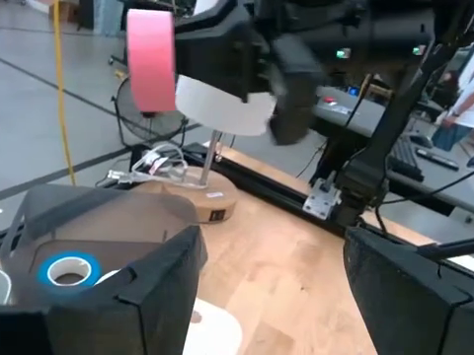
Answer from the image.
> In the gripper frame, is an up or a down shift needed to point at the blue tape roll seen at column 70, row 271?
Move down.
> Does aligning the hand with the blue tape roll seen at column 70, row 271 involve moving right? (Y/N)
N
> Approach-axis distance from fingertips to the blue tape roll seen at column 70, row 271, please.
It's 20.7 centimetres.
